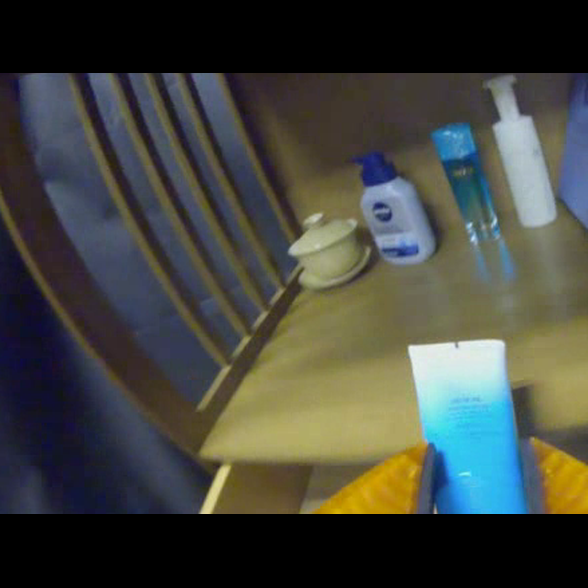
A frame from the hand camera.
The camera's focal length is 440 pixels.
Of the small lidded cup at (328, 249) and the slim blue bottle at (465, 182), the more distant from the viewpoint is the small lidded cup.
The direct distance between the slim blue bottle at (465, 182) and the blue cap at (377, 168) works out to 9.1 centimeters.
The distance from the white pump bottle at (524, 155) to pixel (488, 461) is 36.5 centimeters.
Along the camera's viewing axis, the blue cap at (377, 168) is 41.6 centimeters out.
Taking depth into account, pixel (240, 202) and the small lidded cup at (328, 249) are 11.7 centimeters apart.
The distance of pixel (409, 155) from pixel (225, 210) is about 22.2 centimeters.
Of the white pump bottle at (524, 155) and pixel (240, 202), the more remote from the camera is pixel (240, 202).
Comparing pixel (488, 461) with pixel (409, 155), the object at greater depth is pixel (409, 155).
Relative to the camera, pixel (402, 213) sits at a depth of 42.4 centimeters.
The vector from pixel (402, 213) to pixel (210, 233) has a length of 19.9 centimeters.
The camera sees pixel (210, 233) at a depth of 45.0 centimeters.
